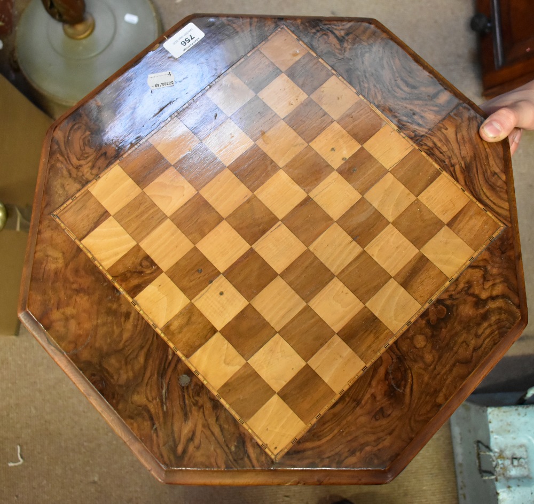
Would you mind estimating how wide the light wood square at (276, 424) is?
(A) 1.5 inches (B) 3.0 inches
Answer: (A)
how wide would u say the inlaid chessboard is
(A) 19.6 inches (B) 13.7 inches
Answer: (B)
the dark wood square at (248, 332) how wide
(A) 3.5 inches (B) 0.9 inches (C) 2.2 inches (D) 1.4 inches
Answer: (D)
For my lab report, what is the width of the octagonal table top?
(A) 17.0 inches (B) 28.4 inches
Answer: (A)
